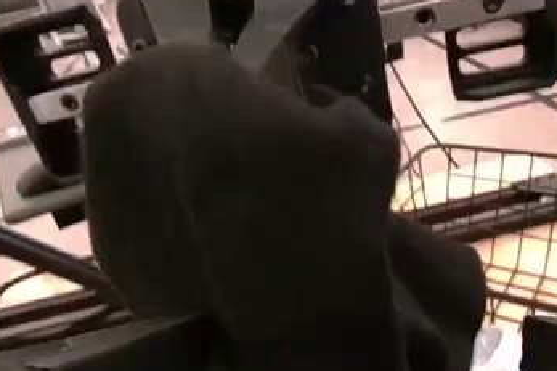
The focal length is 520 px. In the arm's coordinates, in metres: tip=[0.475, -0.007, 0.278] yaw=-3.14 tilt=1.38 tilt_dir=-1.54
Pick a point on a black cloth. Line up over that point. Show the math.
Black cloth: at (268, 277)
Going straight down, the gripper lands at: (370, 336)
Error right in the picture ≈ -0.017 m
Error up in the picture ≈ -0.005 m (as if seen from straight overhead; perspective puts the point's pixel above the landing spot)
Picture right, in the arm's axes = (cos(yaw), sin(yaw)) = (cos(-3.14), sin(-3.14)) = (-1.000, -0.002)
Picture up, in the arm's axes = (-sin(yaw), cos(yaw)) = (0.002, -1.000)
Move = error right × picture right + error up × picture up = -0.017 × (-1.000, -0.002) + (-0.005) × (0.002, -1.000) = (0.017, 0.005) m
Target = tip + move = (0.475, -0.007) + (0.017, 0.005) = (0.492, -0.002) m
Length of the move = √(0.017² + 0.005²) = 0.018 m
Lined up before the move (within 0.02 m)? 0.018 < 0.02, so yes
